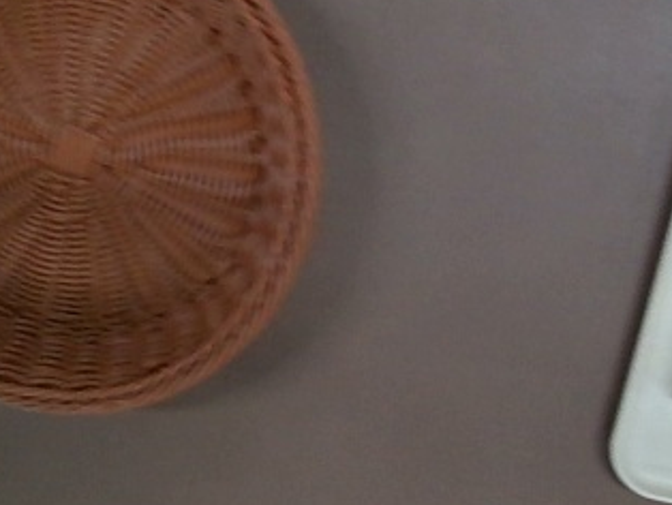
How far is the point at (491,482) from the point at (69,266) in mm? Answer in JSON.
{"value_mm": 295}

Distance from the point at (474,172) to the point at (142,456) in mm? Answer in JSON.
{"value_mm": 278}

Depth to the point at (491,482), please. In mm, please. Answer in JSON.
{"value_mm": 528}

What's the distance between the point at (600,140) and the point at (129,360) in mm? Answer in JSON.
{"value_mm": 306}

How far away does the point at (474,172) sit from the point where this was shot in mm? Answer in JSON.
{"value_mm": 492}

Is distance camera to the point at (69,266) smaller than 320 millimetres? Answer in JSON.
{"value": false}

